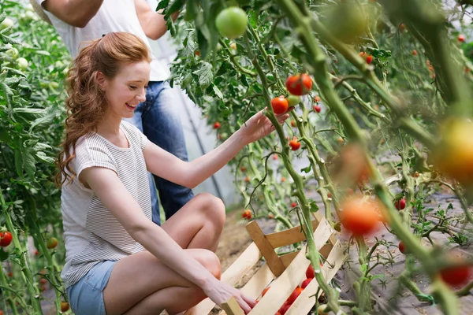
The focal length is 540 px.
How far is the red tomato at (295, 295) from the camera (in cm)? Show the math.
Edge pixels: (300, 287), (289, 303)
Real size ≈ 5.5 cm
Size in pixels = sqrt((300 - 289)^2 + (303 - 287)^2) = 19 px
Distance from the camera = focal length * real size / size in pixels = 540 * 5.5 / 19 = 156.3 cm
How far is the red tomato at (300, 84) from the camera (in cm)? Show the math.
Edge pixels: (285, 84), (312, 84)
Real size ≈ 4.7 cm
Size in pixels = 312 - 285 = 27 px
Distance from the camera = focal length * real size / size in pixels = 540 * 4.7 / 27 = 94.0 cm
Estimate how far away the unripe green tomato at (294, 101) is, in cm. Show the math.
Edge pixels: (286, 99), (300, 99)
Real size ≈ 3.5 cm
Size in pixels = 300 - 286 = 14 px
Distance from the camera = focal length * real size / size in pixels = 540 * 3.5 / 14 = 135.0 cm
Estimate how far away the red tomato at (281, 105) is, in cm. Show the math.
Edge pixels: (281, 96), (281, 114)
Real size ≈ 4.5 cm
Size in pixels = 114 - 96 = 18 px
Distance from the camera = focal length * real size / size in pixels = 540 * 4.5 / 18 = 135.0 cm
